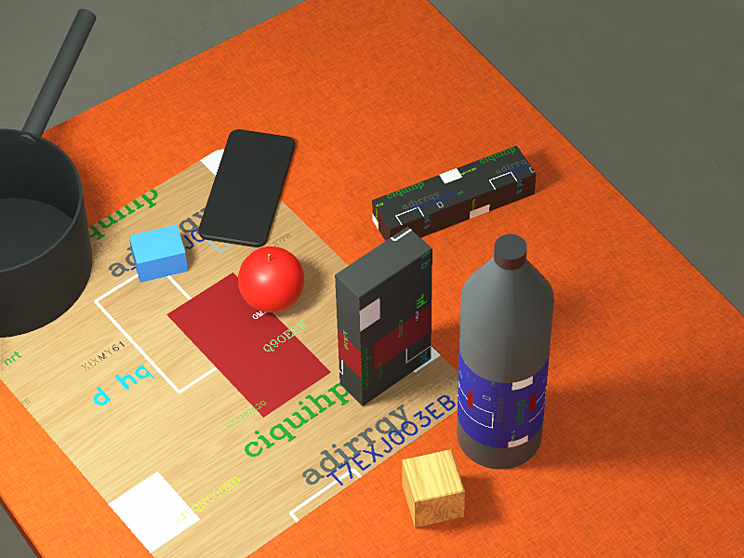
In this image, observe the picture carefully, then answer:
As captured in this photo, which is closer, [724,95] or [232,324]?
[232,324]

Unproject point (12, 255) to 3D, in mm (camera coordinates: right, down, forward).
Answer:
(-395, -26, 2345)

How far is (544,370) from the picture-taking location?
2073 mm

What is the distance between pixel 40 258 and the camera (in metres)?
2.203

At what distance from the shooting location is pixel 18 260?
7.678 feet

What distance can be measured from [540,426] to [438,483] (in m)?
0.128

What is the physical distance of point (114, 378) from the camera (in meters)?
2.248

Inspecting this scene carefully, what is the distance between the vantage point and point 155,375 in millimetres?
2250

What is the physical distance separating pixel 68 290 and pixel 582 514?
0.598 meters

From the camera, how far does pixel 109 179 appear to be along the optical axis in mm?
2414

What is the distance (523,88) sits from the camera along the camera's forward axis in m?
3.506

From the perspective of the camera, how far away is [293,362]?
2.257m

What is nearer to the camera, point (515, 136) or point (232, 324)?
point (232, 324)

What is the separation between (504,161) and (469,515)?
43.9 centimetres

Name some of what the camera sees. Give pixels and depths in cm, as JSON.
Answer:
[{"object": "block", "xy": [433, 488], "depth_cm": 210.1}, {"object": "phone", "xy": [246, 188], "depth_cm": 239.3}]

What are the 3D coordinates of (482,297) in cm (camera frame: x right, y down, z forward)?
(10.3, 1.7, 198.5)

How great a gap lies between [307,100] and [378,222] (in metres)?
0.213

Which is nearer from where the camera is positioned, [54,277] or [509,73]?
[54,277]
